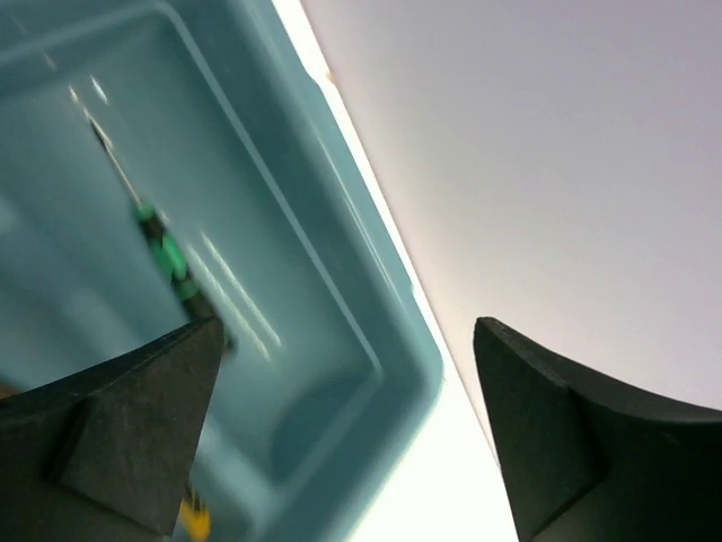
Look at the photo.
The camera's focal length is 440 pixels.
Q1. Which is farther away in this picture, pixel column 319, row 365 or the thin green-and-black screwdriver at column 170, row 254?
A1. Pixel column 319, row 365.

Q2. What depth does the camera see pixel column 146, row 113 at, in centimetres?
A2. About 21.1cm.

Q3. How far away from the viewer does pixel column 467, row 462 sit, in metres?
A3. About 0.480m.

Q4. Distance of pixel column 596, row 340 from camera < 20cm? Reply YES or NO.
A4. NO.

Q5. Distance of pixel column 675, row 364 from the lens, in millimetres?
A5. About 298mm.

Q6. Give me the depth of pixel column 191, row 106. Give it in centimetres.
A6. About 21.5cm.

